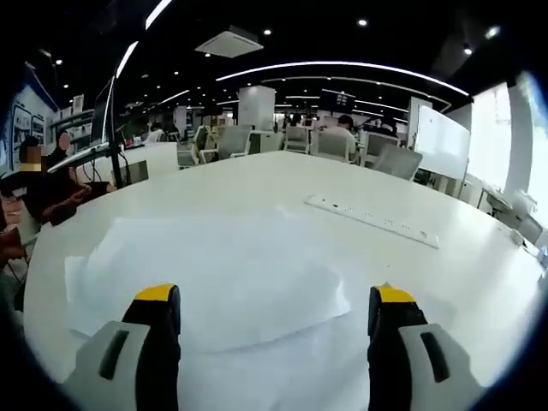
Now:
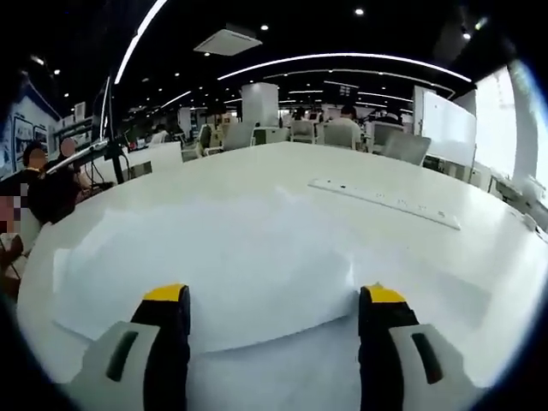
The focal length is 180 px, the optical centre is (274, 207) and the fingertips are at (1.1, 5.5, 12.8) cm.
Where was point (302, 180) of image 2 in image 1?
[297, 196]
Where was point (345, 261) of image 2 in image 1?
[335, 277]
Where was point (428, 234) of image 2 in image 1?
[410, 253]
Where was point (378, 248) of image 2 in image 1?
[364, 266]
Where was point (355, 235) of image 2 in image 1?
[345, 253]
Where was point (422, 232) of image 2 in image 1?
[404, 251]
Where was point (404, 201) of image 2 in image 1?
[390, 221]
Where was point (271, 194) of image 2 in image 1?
[268, 210]
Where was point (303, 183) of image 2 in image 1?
[298, 200]
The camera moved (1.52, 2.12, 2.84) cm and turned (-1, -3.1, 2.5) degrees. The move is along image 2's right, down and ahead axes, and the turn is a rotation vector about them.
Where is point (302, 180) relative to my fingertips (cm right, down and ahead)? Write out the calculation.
Same point in image 1: (297, 196)
Lens distortion: too large to triangulate
Estimated depth ≈ 34.4 cm
Right of the camera ≈ 5.5 cm
Down from the camera ≈ -5.4 cm
Offset = (right, down, depth) − fingertips = (5.5, -5.4, 34.4) − (1.1, 5.5, 12.8) = (4.4, -10.9, 21.6) cm
Between the fingers? no
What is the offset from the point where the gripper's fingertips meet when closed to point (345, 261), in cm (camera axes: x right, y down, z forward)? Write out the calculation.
Same point in image 1: (335, 277)
Lens distortion: too large to triangulate
Estimated depth ≈ 14.5 cm
Right of the camera ≈ 6.2 cm
Down from the camera ≈ 4.7 cm
Offset = (right, down, depth) − fingertips = (6.2, 4.7, 14.5) − (1.1, 5.5, 12.8) = (5.1, -0.8, 1.7) cm
Between the fingers? no
